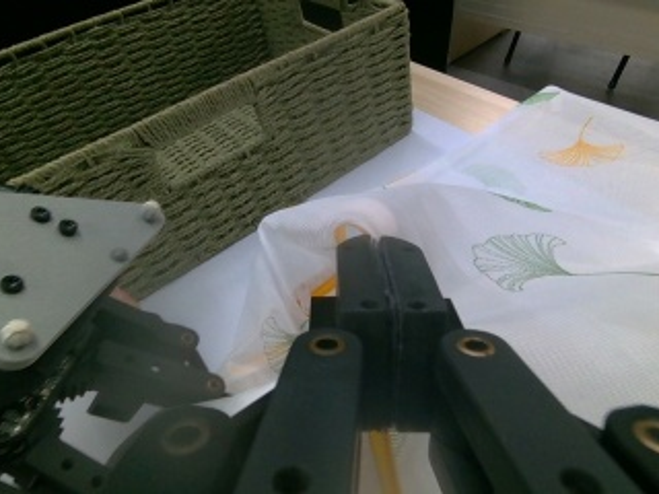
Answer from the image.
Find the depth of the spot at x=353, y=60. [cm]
35.1 centimeters

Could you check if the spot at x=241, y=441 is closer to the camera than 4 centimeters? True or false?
False

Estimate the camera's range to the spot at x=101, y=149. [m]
0.274 meters

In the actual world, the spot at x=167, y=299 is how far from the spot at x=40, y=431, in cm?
20.1 centimeters

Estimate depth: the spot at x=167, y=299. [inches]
13.2 inches

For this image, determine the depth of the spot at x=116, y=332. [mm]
173 millimeters

